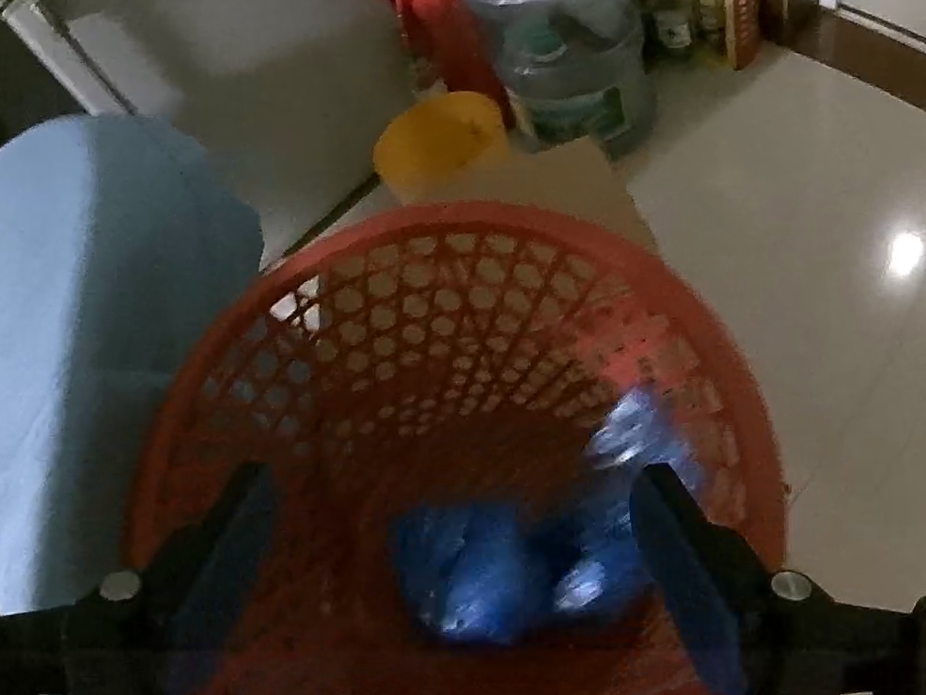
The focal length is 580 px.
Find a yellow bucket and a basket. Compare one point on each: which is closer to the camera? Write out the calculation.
Yellow bucket: at (457, 131), depth: about 84.3 cm
Basket: at (436, 352), depth: about 27.6 cm
Comparison: 27.6 < 84.3
Closer: basket
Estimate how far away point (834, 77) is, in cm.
85.6
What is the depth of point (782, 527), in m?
0.131
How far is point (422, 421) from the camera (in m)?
0.296
